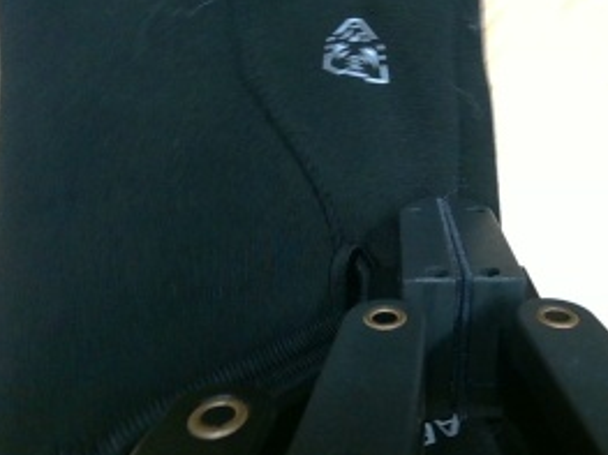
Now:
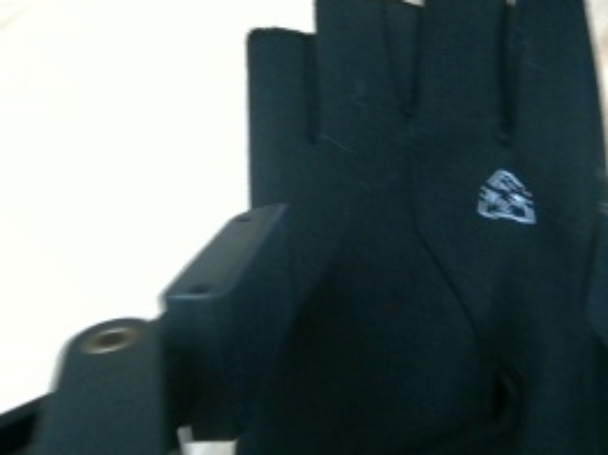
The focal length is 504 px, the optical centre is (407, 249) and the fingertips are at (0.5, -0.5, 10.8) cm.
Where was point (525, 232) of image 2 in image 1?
[378, 93]
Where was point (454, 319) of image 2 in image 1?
[293, 188]
